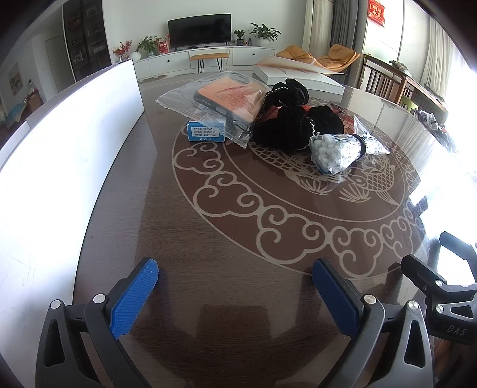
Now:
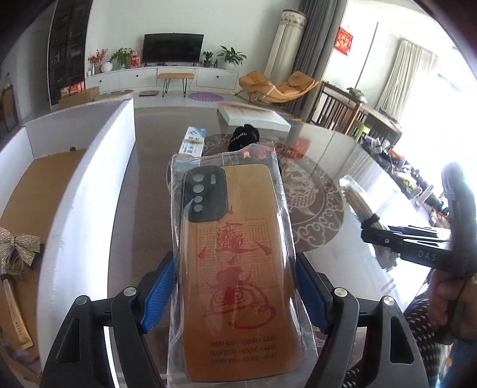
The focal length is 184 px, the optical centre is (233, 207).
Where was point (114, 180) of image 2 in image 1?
[94, 158]
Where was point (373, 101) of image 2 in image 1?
[416, 75]
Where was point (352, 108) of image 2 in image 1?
[399, 82]
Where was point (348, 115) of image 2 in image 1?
[394, 90]
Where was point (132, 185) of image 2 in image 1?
[126, 163]
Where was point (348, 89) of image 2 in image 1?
[391, 62]
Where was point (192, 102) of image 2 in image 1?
hidden
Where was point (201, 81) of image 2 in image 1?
[237, 59]
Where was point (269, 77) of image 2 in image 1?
[308, 51]
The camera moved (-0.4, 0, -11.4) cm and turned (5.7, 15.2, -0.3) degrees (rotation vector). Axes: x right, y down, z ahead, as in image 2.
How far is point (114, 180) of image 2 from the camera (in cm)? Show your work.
Same point in image 1: (94, 158)
Lens distortion: too large to triangulate
Depth: about 21.6 cm
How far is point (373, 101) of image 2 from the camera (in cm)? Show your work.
Same point in image 1: (416, 75)
Lens distortion: too large to triangulate
Depth: about 222.1 cm
